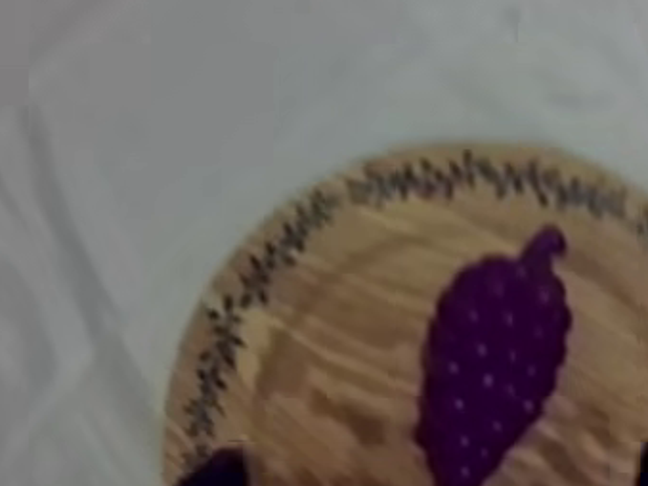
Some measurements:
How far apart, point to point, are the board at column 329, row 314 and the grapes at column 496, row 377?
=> 10.6 centimeters
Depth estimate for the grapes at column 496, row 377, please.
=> 39.6 centimeters
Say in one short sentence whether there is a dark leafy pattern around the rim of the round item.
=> Yes, a dark leafy pattern runs around its rim.
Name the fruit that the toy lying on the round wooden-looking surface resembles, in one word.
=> Grapes
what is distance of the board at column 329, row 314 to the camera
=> 43.9 centimeters
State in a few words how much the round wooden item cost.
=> Can't tell from the photo.
